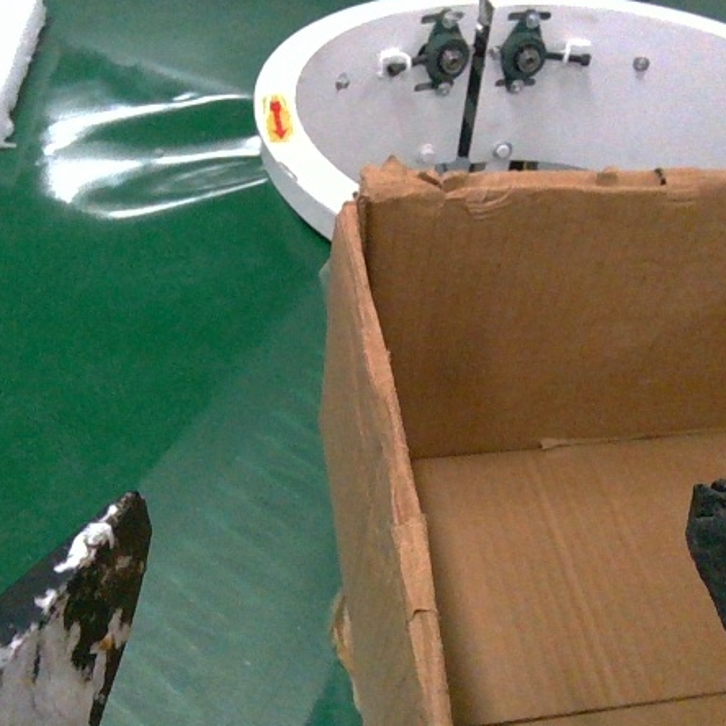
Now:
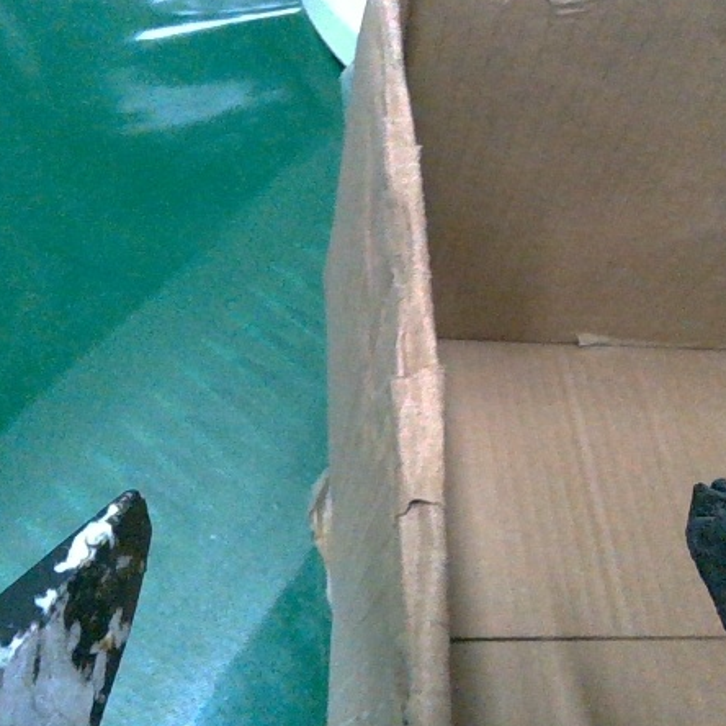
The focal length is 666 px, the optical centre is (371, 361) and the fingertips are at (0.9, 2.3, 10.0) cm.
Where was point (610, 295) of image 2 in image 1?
[560, 405]
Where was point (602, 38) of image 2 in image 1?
[512, 230]
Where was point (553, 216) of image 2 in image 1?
[500, 354]
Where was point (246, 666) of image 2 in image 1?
out of view
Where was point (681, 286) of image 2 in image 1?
[616, 391]
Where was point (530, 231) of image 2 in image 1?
[484, 367]
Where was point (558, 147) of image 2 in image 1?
[494, 305]
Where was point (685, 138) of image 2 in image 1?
[591, 286]
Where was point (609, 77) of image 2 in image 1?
[523, 254]
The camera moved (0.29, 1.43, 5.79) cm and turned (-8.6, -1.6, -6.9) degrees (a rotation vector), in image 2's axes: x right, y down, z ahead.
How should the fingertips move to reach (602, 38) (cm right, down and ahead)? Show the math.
Match in image 1: (512, 230)
Lens distortion: small
With the camera's turn undone = (512, 230) rotated by (8.6, 1.6, 6.9) degrees = (559, 141)
Disparity in y = 141 - 38 = 103 px
Pixels from centre = 141 - 361 = -220 px
Depth = (focal length * move down - pixels from centre * move ahead) / disparity = (666 * 1.43 - (-220) * 5.79) / 103 = (952.38 - (-1273.8)) / 103 = 2226.18 / 103 = 21.6 cm
Right of the camera ~ 7.6 cm
Down from the camera ~ -10.6 cm
Offset = (right, down, depth) - fingertips = (7.6, -10.6, 21.6) - (0.9, 2.3, 10.0) = (6.7, -12.9, 11.6) cm
If I closed now, would that point be between the fingertips? no
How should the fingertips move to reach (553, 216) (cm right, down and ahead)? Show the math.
Match in image 1: (500, 354)
Lens distortion: small
With the camera's turn undone = (500, 354) rotated by (8.6, 1.6, 6.9) degrees = (527, 270)
Disparity in y = 270 - 216 = 54 px
Pixels from centre = 270 - 361 = -91 px
Depth = (focal length * move down - pixels from centre * move ahead) / disparity = (666 * 1.43 - (-91) * 5.79) / 54 = (952.38 - (-526.89)) / 54 = 1479.27 / 54 = 27.4 cm
Right of the camera = (x - centre x) * depth / focal length = (553 - 371) * 27.4 / 666 = 7.5 cm
Down from the camera = (y - centre y) * depth / focal length = (216 - 361) * 27.4 / 666 = -6.0 cm
Offset = (right, down, depth) - fingertips = (7.5, -6.0, 27.4) - (0.9, 2.3, 10.0) = (6.6, -8.3, 17.4) cm
If I closed now, would that point be between the fingertips? no
